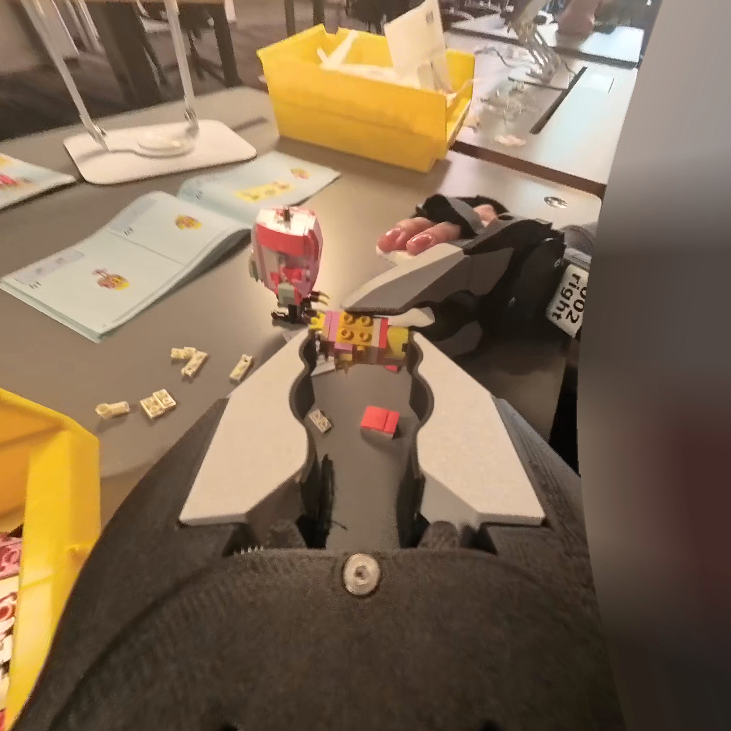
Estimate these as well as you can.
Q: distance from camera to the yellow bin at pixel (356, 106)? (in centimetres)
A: 44.2 cm, roughly.
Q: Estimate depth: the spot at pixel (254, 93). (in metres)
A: Approximately 0.645 m.
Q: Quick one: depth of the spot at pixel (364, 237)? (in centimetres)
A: Estimated at 36.5 cm.
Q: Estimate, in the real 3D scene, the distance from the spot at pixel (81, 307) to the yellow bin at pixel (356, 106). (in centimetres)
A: roughly 43.5 cm
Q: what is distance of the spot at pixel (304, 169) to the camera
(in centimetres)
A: It's roughly 45.4 cm from the lens.
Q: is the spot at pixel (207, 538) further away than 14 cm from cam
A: no
